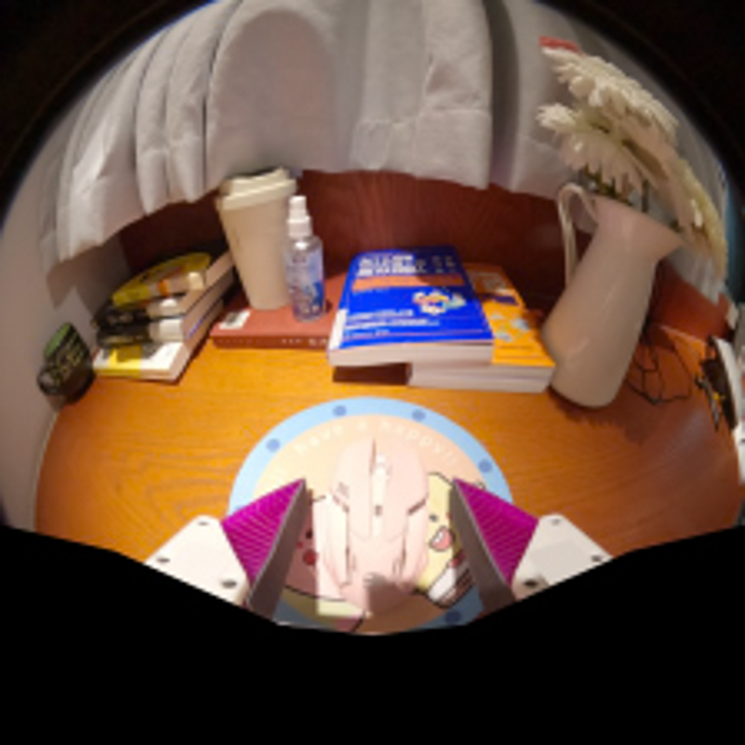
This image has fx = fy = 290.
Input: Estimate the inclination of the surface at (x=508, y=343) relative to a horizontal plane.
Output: 2 degrees.
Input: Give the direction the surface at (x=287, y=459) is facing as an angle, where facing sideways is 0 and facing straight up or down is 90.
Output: 90 degrees.
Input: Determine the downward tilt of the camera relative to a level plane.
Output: 46 degrees.
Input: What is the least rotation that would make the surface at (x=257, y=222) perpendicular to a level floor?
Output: 9 degrees.
